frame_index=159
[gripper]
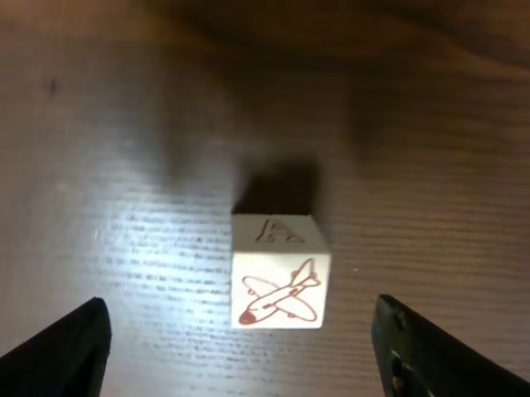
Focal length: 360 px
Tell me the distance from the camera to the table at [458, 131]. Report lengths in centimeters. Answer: 13.3
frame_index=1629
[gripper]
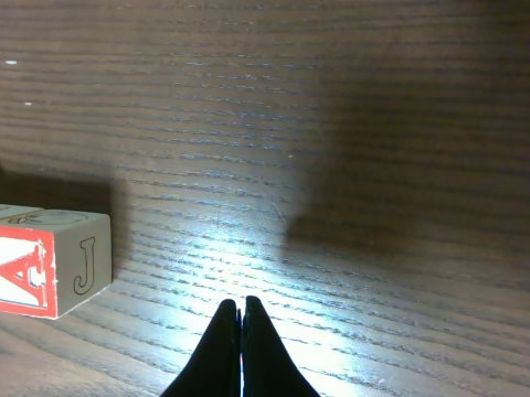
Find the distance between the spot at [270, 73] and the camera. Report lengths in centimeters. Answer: 11.5
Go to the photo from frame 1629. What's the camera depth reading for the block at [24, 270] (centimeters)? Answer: 10.8
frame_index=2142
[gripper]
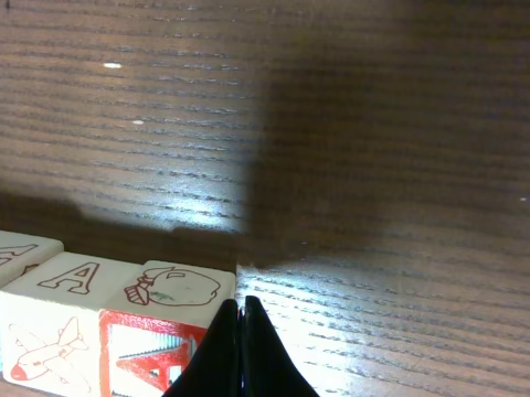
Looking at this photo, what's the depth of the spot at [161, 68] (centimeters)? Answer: 9.9
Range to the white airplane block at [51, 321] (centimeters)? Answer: 8.7
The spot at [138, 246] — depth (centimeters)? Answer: 11.3
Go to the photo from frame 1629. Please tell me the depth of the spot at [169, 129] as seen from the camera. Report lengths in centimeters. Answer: 12.4
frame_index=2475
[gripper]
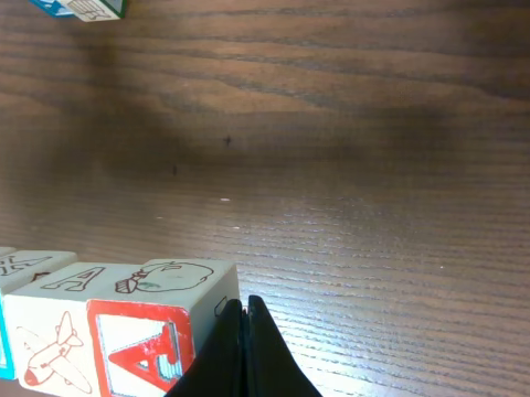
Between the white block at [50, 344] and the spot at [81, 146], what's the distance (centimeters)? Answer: 17.6
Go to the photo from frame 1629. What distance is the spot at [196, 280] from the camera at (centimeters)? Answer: 13.0
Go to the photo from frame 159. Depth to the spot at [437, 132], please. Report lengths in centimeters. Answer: 13.3
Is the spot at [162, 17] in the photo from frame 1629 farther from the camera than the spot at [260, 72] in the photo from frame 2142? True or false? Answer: true
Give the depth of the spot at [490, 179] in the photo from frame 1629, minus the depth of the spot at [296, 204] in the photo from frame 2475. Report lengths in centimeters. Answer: -9.2
